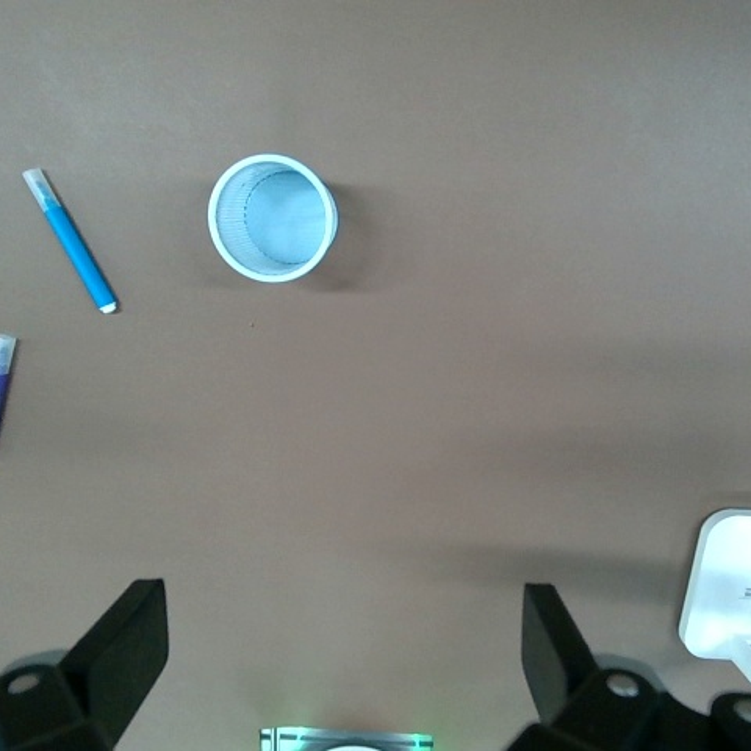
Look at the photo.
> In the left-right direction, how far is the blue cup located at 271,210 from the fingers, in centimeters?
8.9 cm left.
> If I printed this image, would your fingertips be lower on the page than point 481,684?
No.
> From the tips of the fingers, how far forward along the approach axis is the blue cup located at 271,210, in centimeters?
38.0 cm.
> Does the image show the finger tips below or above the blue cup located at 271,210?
Below.
